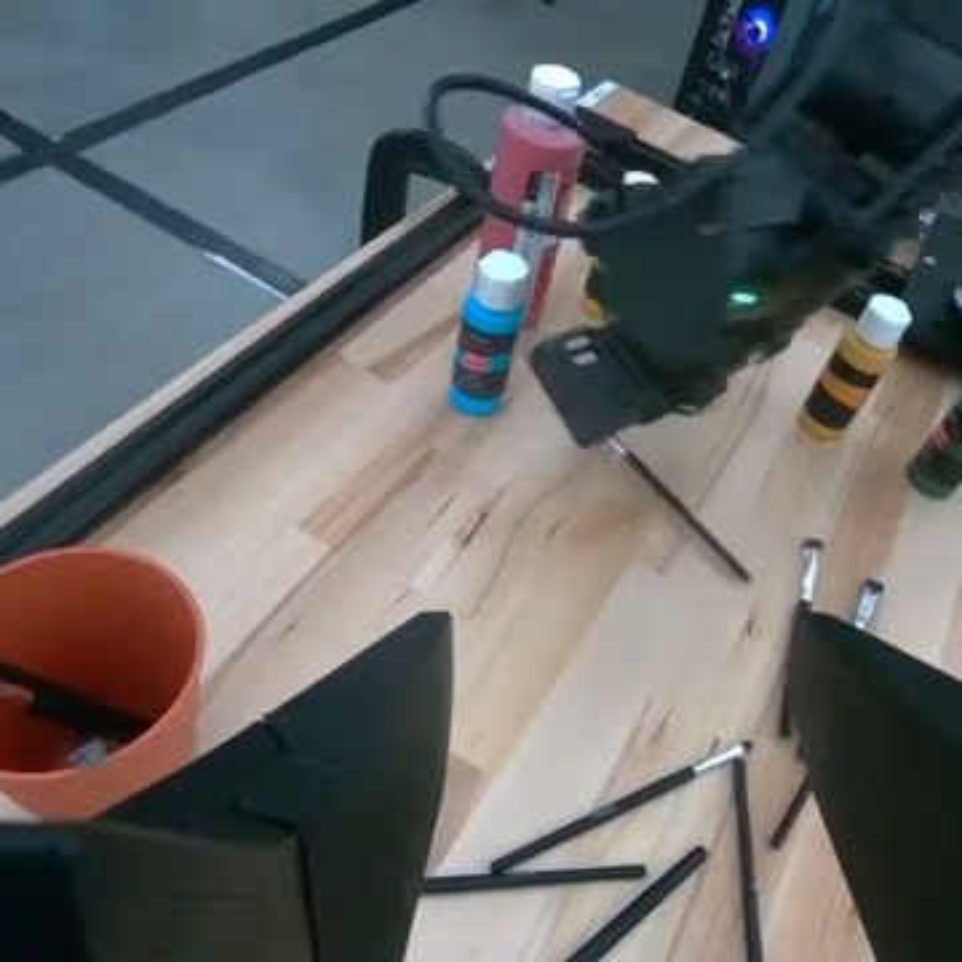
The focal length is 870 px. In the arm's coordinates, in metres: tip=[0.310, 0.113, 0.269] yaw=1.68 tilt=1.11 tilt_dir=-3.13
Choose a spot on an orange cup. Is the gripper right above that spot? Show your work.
Orange cup: pixel (84, 613)
Spot straight below the gripper: below the picture
Gap right in the picture ≈ -0.144 m
Gap up in the picture ≈ 0.113 m
Picture right, in the arm's axes = (cos(yaw), sin(yaw)) = (cos(1.68), sin(1.68)) = (-0.109, 0.994)
Picture up, in the arm's axes = (-sin(yaw), cos(yaw)) = (-0.994, -0.109)
Move = gap right × picture right + gap up × picture up = -0.144 × (-0.109, 0.994) + 0.113 × (-0.994, -0.109) = (-0.097, -0.155) m
New position = tip + move = (0.310, 0.113) + (-0.097, -0.155) = (0.213, -0.042) m
Distance to move = √((-0.097)² + (-0.155)²) = 0.183 m
Lined up (within 0.02 m)? 0.183 ≥ 0.02, so no
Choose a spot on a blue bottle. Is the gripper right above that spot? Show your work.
Blue bottle: pixel (493, 311)
Spot straight below the gripper: below the picture
Gap right in the picture ≈ -0.011 m
Gap up in the picture ≈ 0.330 m
Picture right, in the arm's axes = (cos(yaw), sin(yaw)) = (cos(1.68), sin(1.68)) = (-0.109, 0.994)
Picture up, in the arm's axes = (-sin(yaw), cos(yaw)) = (-0.994, -0.109)
Move = gap right × picture right + gap up × picture up = -0.011 × (-0.109, 0.994) + 0.330 × (-0.994, -0.109) = (-0.327, -0.047) m
New position = tip + move = (0.310, 0.113) + (-0.327, -0.047) = (-0.017, 0.066) m
Distance to move = √((-0.327)² + (-0.047)²) = 0.330 m
Lined up (within 0.02 m)? 0.330 ≥ 0.02, so no
